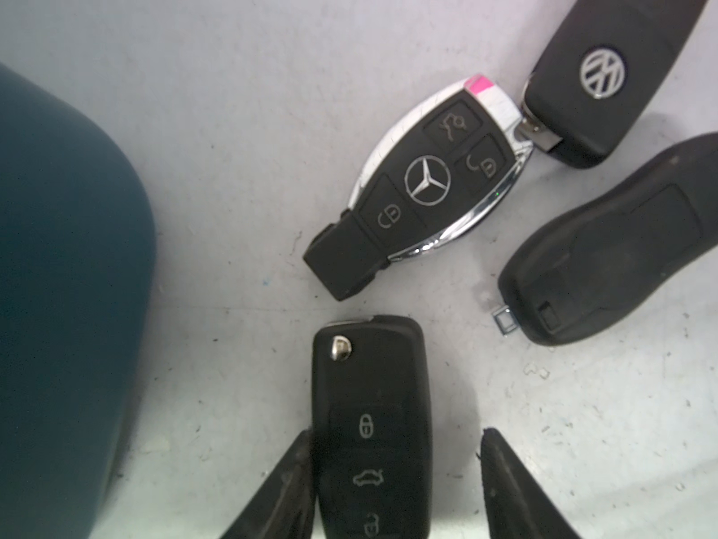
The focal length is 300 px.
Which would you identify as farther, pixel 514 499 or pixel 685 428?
pixel 685 428

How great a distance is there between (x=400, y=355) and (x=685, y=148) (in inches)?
3.73

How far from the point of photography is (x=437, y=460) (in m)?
0.097

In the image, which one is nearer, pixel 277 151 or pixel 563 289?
pixel 563 289

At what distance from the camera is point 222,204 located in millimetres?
100

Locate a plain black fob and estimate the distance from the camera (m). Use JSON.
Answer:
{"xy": [626, 242], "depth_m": 0.072}

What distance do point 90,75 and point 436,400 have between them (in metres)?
0.143

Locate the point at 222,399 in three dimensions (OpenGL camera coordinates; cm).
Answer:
(-4.2, -3.9, -10.2)

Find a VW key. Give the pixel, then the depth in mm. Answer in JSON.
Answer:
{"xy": [602, 80], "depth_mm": 75}

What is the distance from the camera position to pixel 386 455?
82 mm

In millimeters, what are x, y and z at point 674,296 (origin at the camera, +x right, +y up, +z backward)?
(105, -8, -89)

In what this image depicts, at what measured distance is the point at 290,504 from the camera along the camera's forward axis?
7.6 centimetres

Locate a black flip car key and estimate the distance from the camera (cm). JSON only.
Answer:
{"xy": [372, 419], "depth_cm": 8.3}

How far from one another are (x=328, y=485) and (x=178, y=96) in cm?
11.7

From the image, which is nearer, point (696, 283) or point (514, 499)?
point (514, 499)

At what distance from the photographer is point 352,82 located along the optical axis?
96 mm

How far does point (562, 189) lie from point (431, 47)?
5.9 centimetres

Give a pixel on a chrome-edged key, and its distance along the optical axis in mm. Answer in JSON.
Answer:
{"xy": [435, 187], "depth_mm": 81}

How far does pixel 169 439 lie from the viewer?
0.340ft

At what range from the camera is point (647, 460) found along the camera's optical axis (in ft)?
0.297

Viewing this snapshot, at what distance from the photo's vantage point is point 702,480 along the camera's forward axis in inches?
3.51
